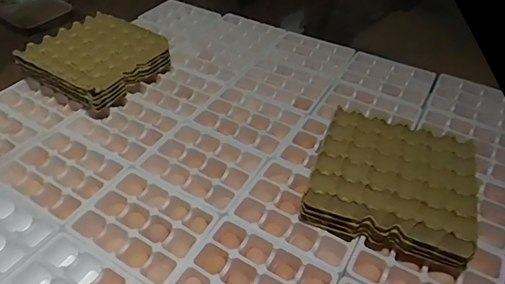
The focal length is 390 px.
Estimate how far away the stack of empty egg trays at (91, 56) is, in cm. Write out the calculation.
Endpoints: (12, 53), (170, 64)
Physical span ~ 43.8 cm
Apparent span = sqrt((170 - 12)**2 + (64 - 53)**2) = 158 px
Depth = focal length * physical span / apparent span = 390 * 43.8 / 158 = 108.1 cm
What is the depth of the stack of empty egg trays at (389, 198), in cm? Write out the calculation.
Endpoints: (310, 175), (477, 219)
Physical span ~ 35.1 cm
Apparent span = sqrt((477 - 310)**2 + (219 - 175)**2) = 173 px
Depth = focal length * physical span / apparent span = 390 * 35.1 / 173 = 79.1 cm
